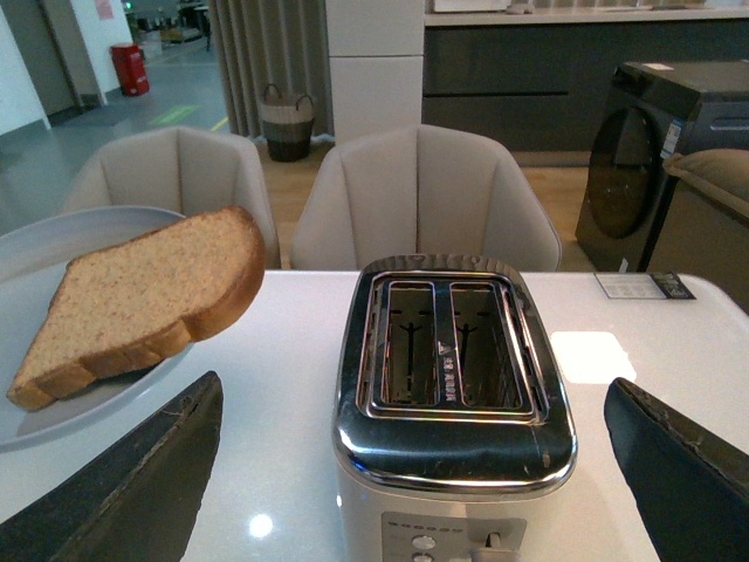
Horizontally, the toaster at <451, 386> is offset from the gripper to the right.
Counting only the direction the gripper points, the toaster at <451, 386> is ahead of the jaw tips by 0.155m.
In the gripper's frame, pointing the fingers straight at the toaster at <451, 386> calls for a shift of 0.042m right and 0.139m down.
